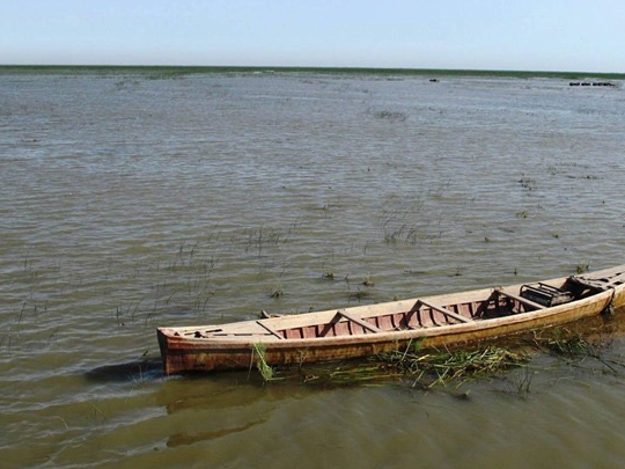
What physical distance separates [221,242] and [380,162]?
11388 millimetres

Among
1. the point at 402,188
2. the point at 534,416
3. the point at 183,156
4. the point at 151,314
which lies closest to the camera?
the point at 534,416

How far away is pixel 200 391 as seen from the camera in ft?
26.6

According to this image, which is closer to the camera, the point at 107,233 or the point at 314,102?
the point at 107,233

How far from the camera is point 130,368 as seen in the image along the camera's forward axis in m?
8.60

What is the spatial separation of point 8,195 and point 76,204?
6.81 feet

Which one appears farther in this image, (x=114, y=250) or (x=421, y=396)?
(x=114, y=250)

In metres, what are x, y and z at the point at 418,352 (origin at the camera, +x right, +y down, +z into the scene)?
(1.38, 1.52, 8.73)

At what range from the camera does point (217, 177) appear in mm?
20488

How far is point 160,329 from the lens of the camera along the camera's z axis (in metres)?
7.99

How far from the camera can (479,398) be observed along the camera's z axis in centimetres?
797

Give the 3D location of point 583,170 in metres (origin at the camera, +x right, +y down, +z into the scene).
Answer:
(9.67, -2.26, 23.15)

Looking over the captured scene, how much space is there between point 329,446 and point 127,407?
7.66 feet

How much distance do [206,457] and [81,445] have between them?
4.18 ft

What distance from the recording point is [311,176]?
69.0ft

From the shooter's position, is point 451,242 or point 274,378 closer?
point 274,378

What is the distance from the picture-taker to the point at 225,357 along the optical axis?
820cm

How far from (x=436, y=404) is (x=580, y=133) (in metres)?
31.3

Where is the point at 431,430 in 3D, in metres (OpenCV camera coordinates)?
(1.29, 2.11, 7.32)

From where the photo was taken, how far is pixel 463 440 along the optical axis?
7.13 metres

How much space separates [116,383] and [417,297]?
4.95 metres

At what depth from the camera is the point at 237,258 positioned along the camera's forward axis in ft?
42.3

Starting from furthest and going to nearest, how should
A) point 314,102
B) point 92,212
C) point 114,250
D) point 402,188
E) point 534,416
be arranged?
1. point 314,102
2. point 402,188
3. point 92,212
4. point 114,250
5. point 534,416
